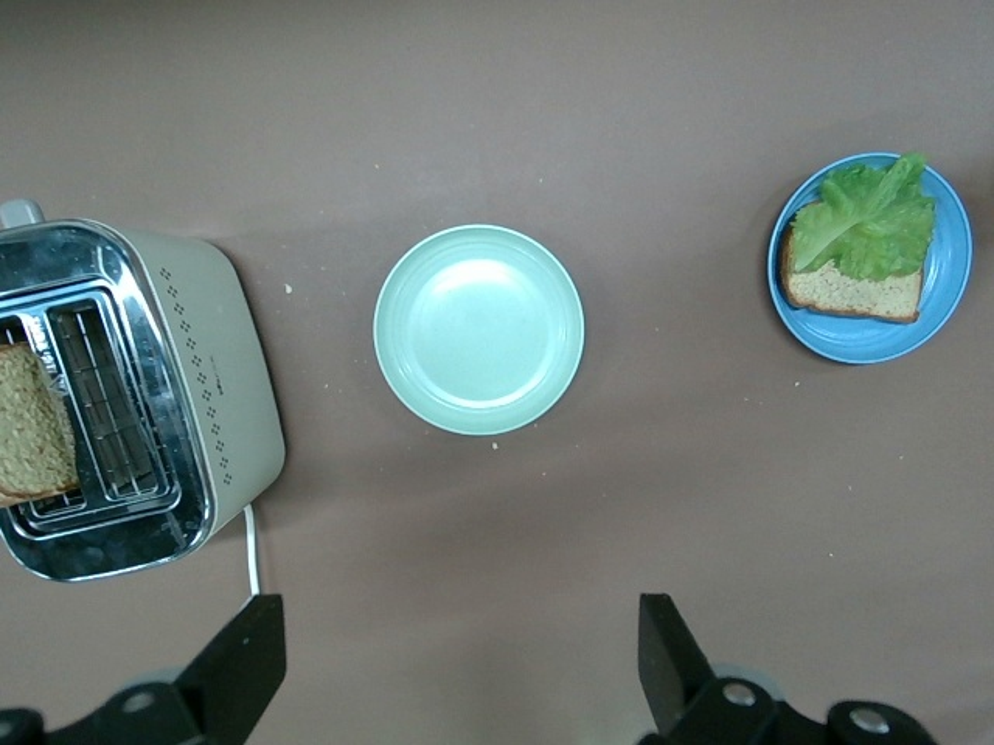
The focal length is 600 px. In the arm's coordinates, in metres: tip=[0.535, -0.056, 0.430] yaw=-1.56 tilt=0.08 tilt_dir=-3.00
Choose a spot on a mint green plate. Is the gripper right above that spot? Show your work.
Mint green plate: at (477, 326)
Spot straight below the gripper: (487, 367)
Offset right in the image ≈ -0.008 m
Offset up in the image ≈ 0.040 m
Image right, in the arm's axes = (cos(yaw), sin(yaw)) = (cos(-1.56), sin(-1.56)) = (0.011, -1.000)
Image up, in the arm's axes = (-sin(yaw), cos(yaw)) = (1.000, 0.011)
Move = offset right × image right + offset up × image up = -0.008 × (0.011, -1.000) + 0.040 × (1.000, 0.011) = (0.040, 0.008) m
Goal = tip + move = (0.535, -0.056) + (0.040, 0.008) = (0.575, -0.048) m
Length of the move = √(0.040² + 0.008²) = 0.041 m
Lined up (within 0.02 m)? 0.041 ≥ 0.02, so no
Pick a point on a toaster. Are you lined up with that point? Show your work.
Toaster: at (135, 318)
Spot straight below the gripper: (487, 367)
Offset right in the image ≈ -0.233 m
Offset up in the image ≈ 0.065 m
Image right, in the arm's axes = (cos(yaw), sin(yaw)) = (cos(-1.56), sin(-1.56)) = (0.011, -1.000)
Image up, in the arm's axes = (-sin(yaw), cos(yaw)) = (1.000, 0.011)
Move = offset right × image right + offset up × image up = -0.233 × (0.011, -1.000) + 0.065 × (1.000, 0.011) = (0.062, 0.234) m
Goal = tip + move = (0.535, -0.056) + (0.062, 0.234) = (0.597, 0.178) m
Length of the move = √(0.062² + 0.234²) = 0.242 m
Lined up (within 0.02 m)? 0.242 ≥ 0.02, so no
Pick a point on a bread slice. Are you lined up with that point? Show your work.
Bread slice: at (36, 430)
Spot straight below the gripper: (487, 367)
Offset right in the image ≈ -0.307 m
Offset up in the image ≈ -0.010 m
Image right, in the arm's axes = (cos(yaw), sin(yaw)) = (cos(-1.56), sin(-1.56)) = (0.011, -1.000)
Image up, in the arm's axes = (-sin(yaw), cos(yaw)) = (1.000, 0.011)
Move = offset right × image right + offset up × image up = -0.307 × (0.011, -1.000) + (-0.010) × (1.000, 0.011) = (-0.013, 0.307) m
Goal = tip + move = (0.535, -0.056) + (-0.013, 0.307) = (0.522, 0.251) m
Length of the move = √((-0.013)² + 0.307²) = 0.307 m
Lined up (within 0.02 m)? 0.307 ≥ 0.02, so no
